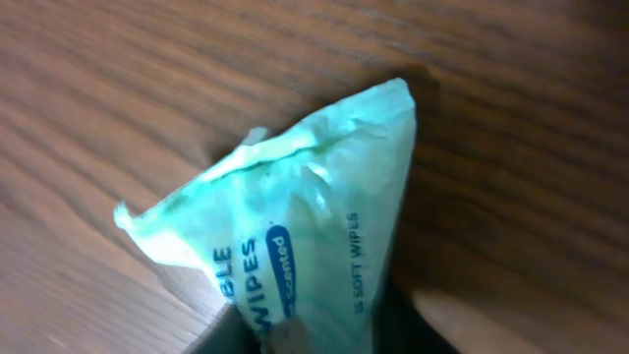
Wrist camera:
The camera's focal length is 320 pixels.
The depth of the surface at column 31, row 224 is 132 mm.
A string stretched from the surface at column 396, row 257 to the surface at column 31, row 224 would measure 147 mm.
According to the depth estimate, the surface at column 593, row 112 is 74 mm from the camera.
